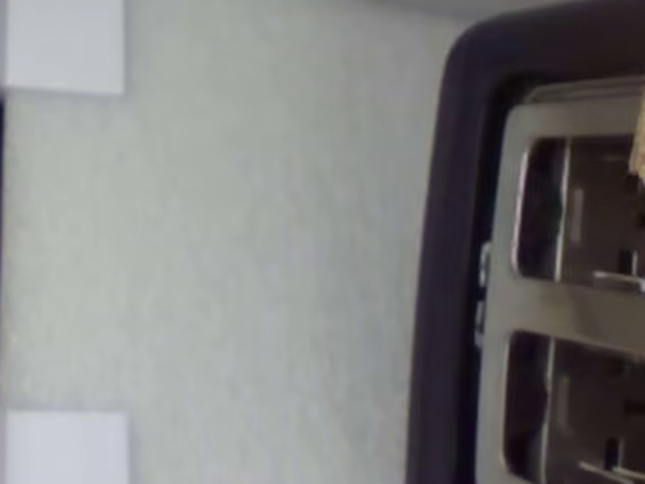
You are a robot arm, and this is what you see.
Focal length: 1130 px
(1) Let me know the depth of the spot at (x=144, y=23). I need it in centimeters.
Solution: I'd say 58.3 centimeters.
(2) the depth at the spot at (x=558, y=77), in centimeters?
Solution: That's 46.0 centimeters.
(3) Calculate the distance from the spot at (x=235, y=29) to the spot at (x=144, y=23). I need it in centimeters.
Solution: My estimate is 5.3 centimeters.
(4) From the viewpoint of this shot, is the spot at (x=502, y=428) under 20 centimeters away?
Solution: No
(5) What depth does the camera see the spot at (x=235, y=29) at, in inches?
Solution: The spot at (x=235, y=29) sits about 24.0 inches away.
